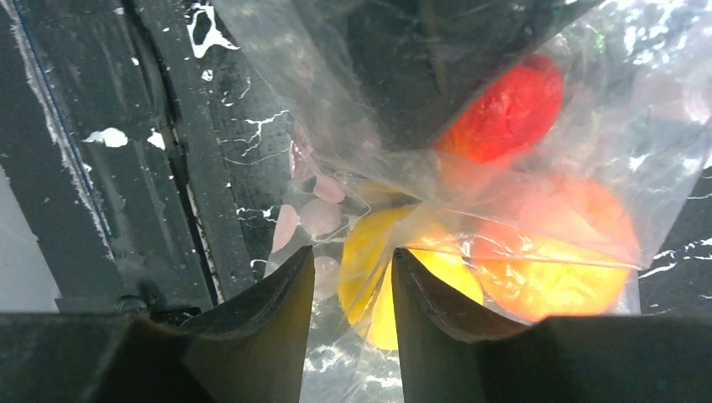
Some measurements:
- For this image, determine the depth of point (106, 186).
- 9.6 inches.
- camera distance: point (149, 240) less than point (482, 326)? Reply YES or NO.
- NO.
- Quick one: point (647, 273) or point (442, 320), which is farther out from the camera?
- Point (647, 273).
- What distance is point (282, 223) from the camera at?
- 9.5 inches.
